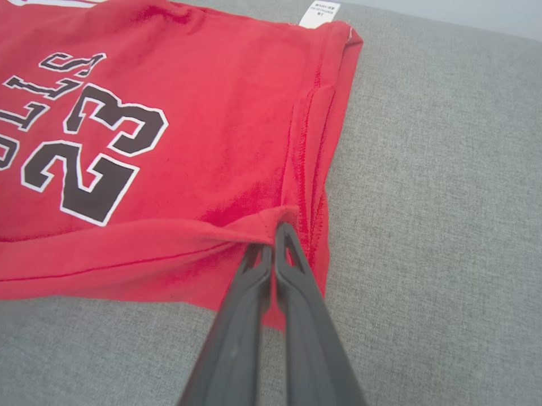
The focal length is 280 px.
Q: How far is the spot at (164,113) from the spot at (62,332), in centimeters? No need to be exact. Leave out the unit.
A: 16
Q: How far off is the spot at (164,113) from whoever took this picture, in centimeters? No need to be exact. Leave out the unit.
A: 21
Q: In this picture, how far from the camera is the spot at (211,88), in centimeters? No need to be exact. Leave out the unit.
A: 22
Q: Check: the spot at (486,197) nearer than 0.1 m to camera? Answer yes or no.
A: No
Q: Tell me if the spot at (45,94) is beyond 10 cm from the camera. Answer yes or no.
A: Yes
